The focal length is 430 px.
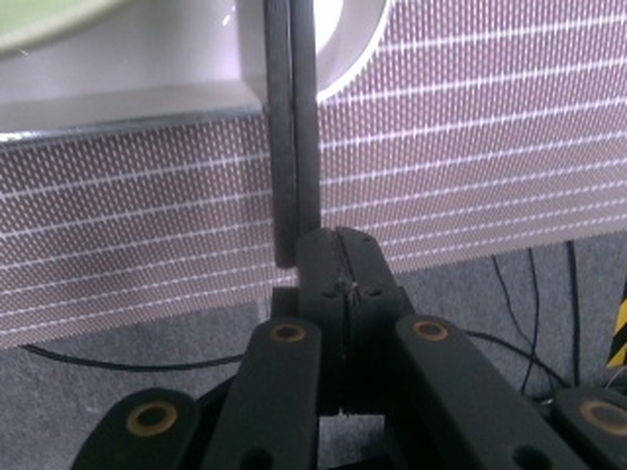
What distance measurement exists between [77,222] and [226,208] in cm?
4.6

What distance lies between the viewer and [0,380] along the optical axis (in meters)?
0.804

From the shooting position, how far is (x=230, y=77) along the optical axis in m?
0.117

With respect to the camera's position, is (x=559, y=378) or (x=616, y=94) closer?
(x=616, y=94)

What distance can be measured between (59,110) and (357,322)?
0.296 feet

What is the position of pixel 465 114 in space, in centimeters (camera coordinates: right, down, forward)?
(4.9, -3.9, 14.0)

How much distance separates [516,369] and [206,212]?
3.780 ft

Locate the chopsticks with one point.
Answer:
(290, 128)

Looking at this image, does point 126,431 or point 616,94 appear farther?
point 616,94

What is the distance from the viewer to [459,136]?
14.3cm

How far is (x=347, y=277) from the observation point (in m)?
0.089

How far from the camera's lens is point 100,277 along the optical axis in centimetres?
14.8

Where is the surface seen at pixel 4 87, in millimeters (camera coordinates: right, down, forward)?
(-79, -38, 105)

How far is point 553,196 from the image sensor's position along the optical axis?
0.572ft

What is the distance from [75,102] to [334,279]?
8.1 centimetres

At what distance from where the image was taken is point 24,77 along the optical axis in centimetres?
10.5

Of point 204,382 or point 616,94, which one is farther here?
point 204,382

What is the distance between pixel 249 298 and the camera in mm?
182
